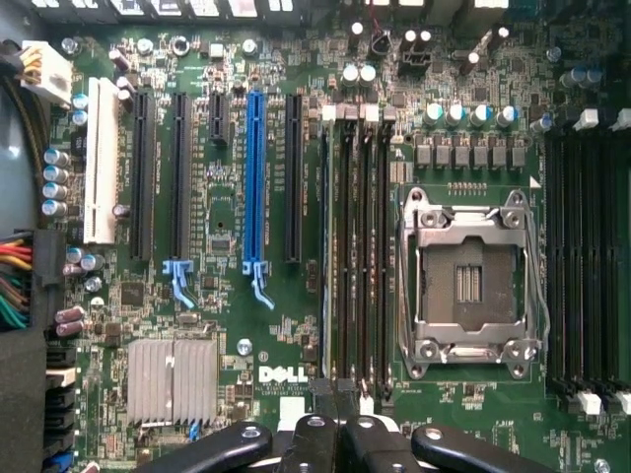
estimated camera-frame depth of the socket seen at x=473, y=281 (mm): 210
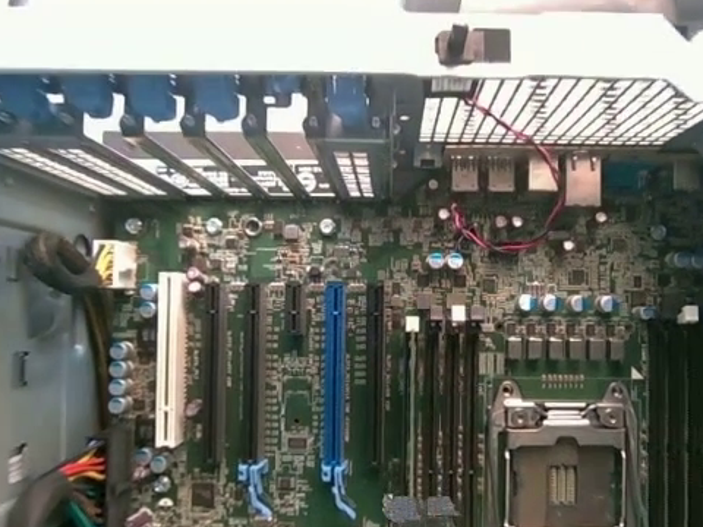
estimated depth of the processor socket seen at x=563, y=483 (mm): 278
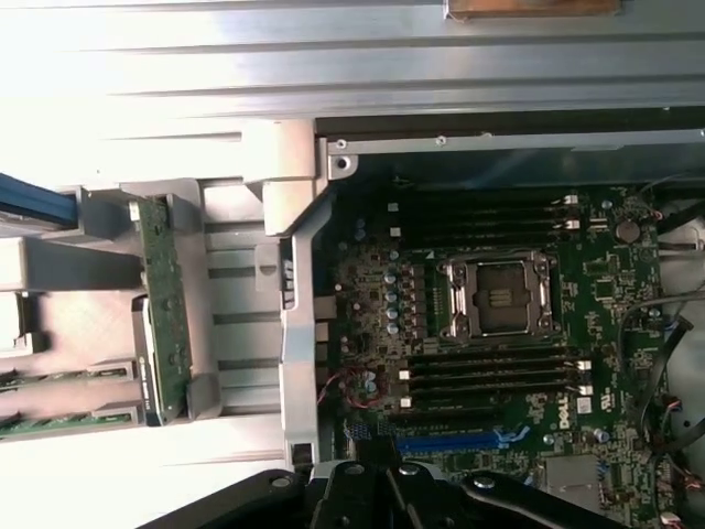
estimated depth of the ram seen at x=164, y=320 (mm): 310
